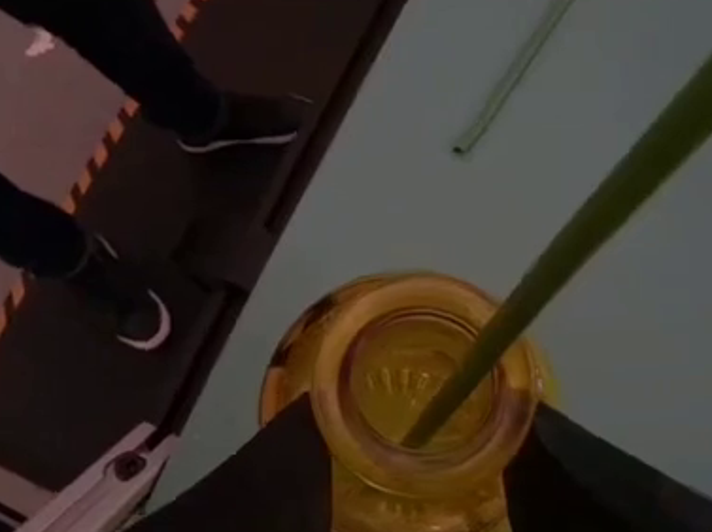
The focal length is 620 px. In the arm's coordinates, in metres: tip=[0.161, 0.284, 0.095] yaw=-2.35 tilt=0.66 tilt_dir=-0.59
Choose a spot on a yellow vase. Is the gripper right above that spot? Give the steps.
Yellow vase: pixel (371, 349)
Where the gripper would land: (421, 419)
Offset right in the image ≈ -0.007 m
Offset up in the image ≈ 0.009 m
Image right, in the arm's axes = (cos(yaw), sin(yaw)) = (cos(-2.35), sin(-2.35)) = (-0.703, -0.711)
Image up, in the arm's axes = (-sin(yaw), cos(yaw)) = (0.711, -0.703)
Move = offset right × image right + offset up × image up = -0.007 × (-0.703, -0.711) + 0.009 × (0.711, -0.703) = (0.011, -0.001) m
Target = tip + move = (0.161, 0.284) + (0.011, -0.001) = (0.172, 0.283) m
Length of the move = √(0.011² + (-0.001)²) = 0.011 m
Lined up (within 0.02 m)? 0.011 < 0.02, so yes
